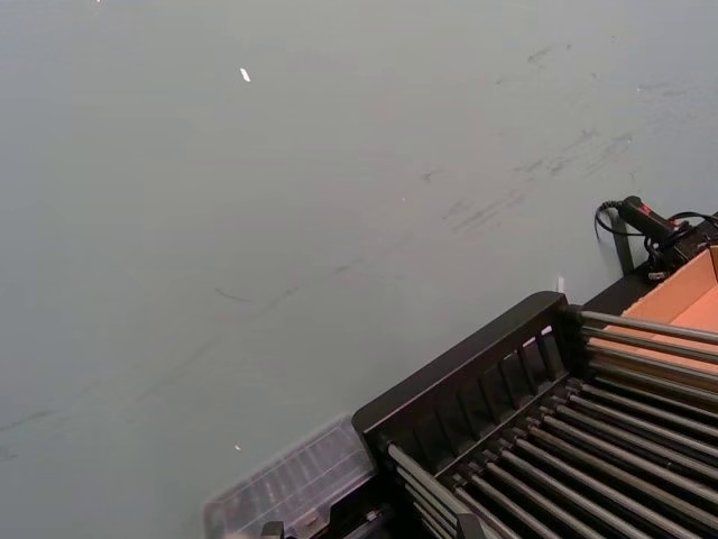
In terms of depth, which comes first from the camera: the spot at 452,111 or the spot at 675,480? The spot at 675,480
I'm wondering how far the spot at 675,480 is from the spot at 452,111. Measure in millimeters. 336 mm
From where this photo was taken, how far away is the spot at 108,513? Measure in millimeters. 409 mm
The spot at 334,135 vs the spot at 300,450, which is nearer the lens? The spot at 334,135
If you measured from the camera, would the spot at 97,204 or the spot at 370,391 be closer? The spot at 97,204
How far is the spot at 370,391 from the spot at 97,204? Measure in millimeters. 305 mm
